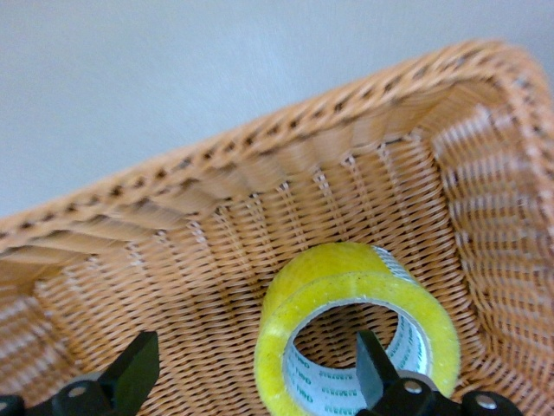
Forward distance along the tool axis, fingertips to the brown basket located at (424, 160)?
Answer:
5.4 cm.
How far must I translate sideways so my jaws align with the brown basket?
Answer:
Right by 10.1 cm.
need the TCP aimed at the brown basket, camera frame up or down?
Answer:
Up.
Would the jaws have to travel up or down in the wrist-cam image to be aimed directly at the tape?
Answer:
Up.
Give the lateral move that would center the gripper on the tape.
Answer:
Right by 3.5 cm.
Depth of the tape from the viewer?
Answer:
15.8 cm.
